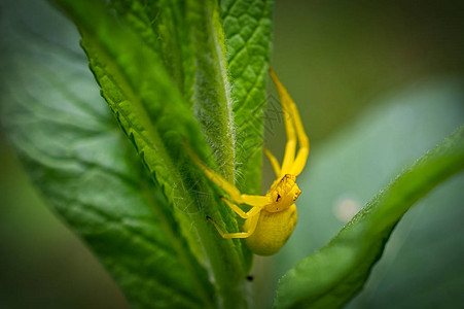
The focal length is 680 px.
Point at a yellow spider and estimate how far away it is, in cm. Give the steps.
Pixel: (281, 193)
Endpoints: (252, 250), (289, 96)
Apparent size = √((289 − 252)² + (250 − 96)²) = 158 px
Actual size ≈ 1.5 cm
Depth = focal length × actual size ÷ apparent size = 680 × 1.5 ÷ 158 = 6.5 cm
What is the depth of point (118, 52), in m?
0.04
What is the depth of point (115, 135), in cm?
6.4
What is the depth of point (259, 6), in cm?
5.3
